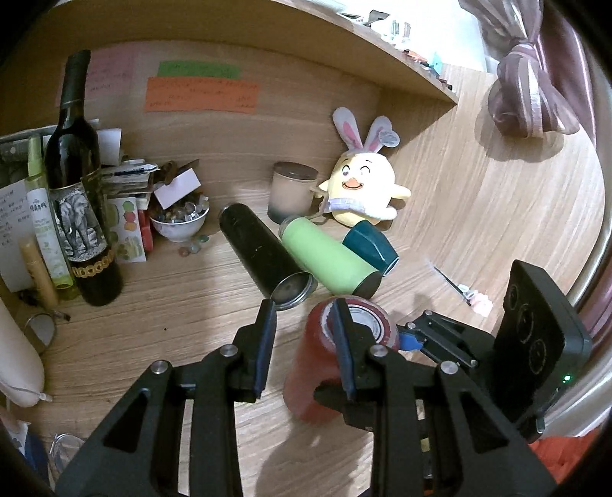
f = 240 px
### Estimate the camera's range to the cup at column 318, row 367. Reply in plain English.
The cup at column 318, row 367 appears at a camera distance of 122 mm.

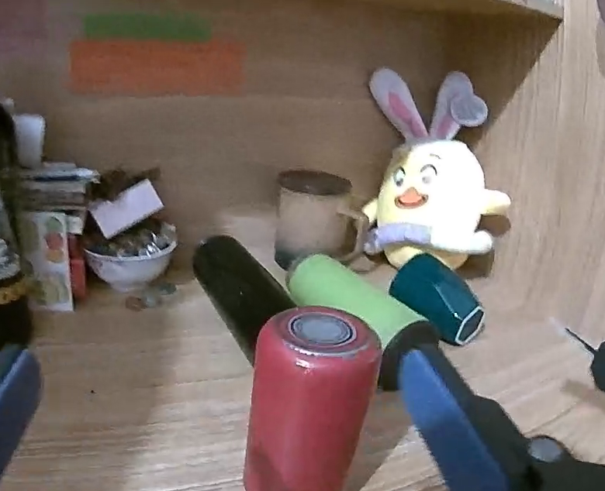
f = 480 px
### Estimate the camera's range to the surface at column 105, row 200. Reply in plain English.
The surface at column 105, row 200 appears at a camera distance of 465 mm.

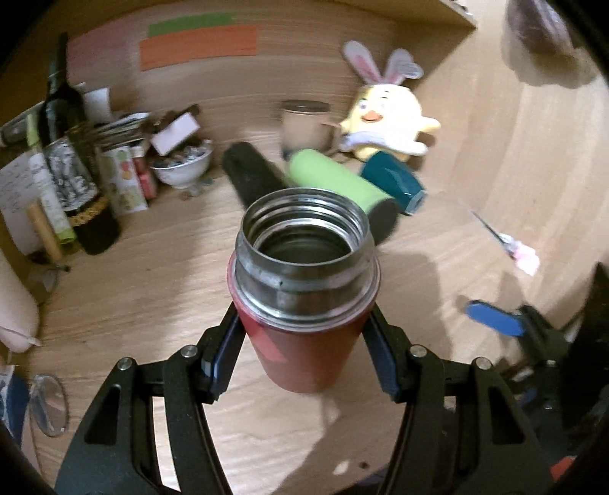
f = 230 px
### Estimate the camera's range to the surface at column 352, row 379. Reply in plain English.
The surface at column 352, row 379 appears at a camera distance of 153 mm.

